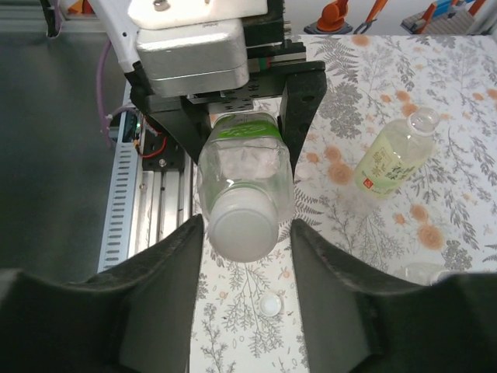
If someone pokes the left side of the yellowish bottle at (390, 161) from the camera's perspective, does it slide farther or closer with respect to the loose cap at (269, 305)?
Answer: farther
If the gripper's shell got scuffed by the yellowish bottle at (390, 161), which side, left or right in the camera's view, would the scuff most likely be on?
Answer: right
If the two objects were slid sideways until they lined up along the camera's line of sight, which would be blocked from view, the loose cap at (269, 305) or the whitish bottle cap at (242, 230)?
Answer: the loose cap
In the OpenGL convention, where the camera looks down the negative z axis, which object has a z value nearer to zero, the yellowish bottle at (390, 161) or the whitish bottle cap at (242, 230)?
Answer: the whitish bottle cap
